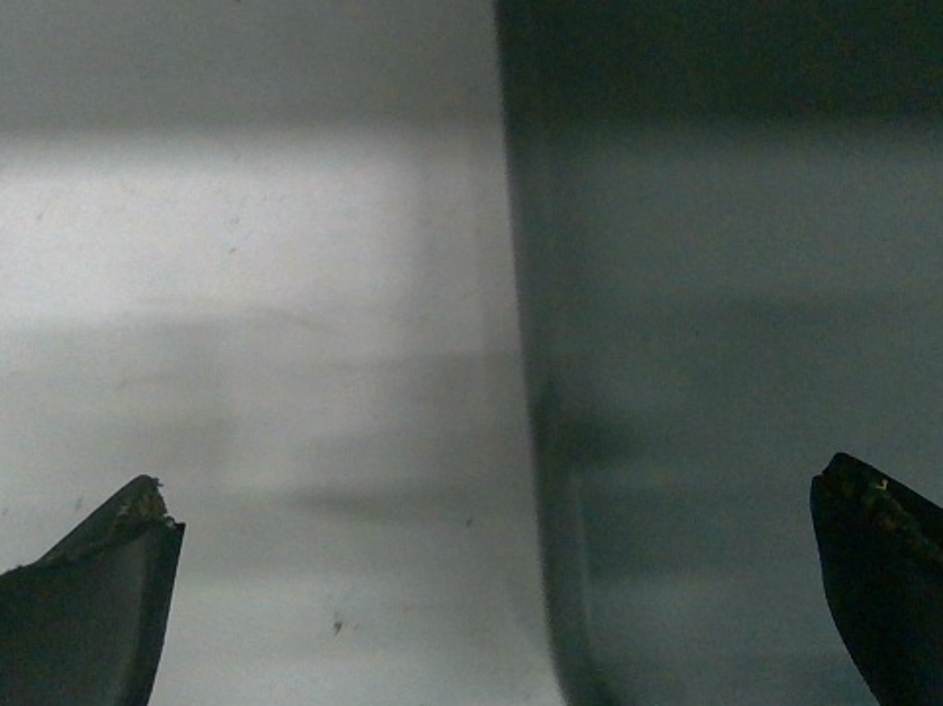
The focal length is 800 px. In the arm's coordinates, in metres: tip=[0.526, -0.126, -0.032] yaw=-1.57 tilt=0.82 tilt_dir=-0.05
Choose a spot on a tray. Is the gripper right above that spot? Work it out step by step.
Tray: pixel (542, 420)
Where the gripper would land: (463, 515)
Gap right in the picture: about 0.015 m
Gap up in the picture: about 0.016 m
Picture right, in the arm's axes = (cos(yaw), sin(yaw)) = (cos(-1.57), sin(-1.57)) = (0.001, -1.000)
Picture up, in the arm's axes = (-sin(yaw), cos(yaw)) = (1.000, 0.001)
Move = gap right * picture right + gap up * picture up = 0.015 * (0.001, -1.000) + 0.016 * (1.000, 0.001) = (0.016, -0.015) m
Goal = tip + move = (0.526, -0.126) + (0.016, -0.015) = (0.542, -0.141) m
Length of the move = sqrt(0.016^2 + (-0.015)^2) = 0.022 m
Lined up (within 0.02 m)? 0.022 >= 0.02, so no
